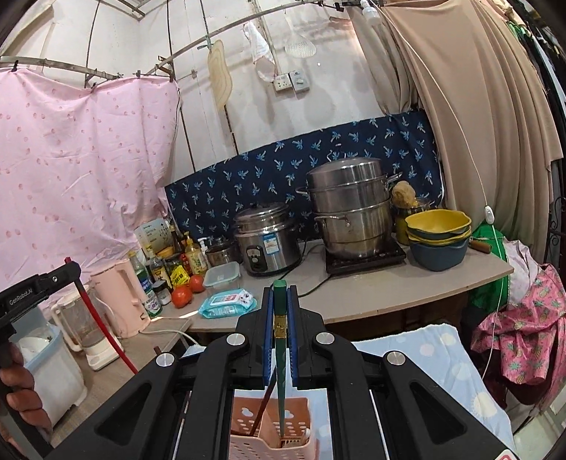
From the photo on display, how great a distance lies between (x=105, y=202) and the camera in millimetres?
785

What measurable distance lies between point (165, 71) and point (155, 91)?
182 mm

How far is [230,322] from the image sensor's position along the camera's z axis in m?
0.641

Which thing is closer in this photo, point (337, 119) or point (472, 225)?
point (472, 225)

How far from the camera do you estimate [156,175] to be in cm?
109.0

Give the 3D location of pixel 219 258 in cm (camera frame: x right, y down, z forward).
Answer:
(-30.7, 13.5, 107.6)

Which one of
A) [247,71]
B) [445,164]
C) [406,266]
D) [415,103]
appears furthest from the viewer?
[247,71]

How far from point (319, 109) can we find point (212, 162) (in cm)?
65.1

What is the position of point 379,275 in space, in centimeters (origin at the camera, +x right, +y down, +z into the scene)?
(31.6, 14.5, 68.8)

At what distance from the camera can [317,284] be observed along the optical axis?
0.746m

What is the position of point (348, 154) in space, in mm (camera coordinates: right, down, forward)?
(302, -350, 994)

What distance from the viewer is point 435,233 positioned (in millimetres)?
548

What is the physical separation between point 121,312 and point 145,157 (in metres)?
0.781

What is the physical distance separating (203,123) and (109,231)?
789 mm

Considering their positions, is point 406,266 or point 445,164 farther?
point 445,164

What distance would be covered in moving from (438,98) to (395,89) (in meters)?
0.235

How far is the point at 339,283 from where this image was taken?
2.336 feet

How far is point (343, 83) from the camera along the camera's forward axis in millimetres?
1006

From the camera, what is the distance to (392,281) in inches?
24.83

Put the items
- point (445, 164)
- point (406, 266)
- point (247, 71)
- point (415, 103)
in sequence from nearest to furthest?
point (406, 266) < point (445, 164) < point (415, 103) < point (247, 71)

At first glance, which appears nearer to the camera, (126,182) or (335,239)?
(335,239)

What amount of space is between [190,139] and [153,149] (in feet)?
0.785

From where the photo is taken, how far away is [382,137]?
94.4 cm
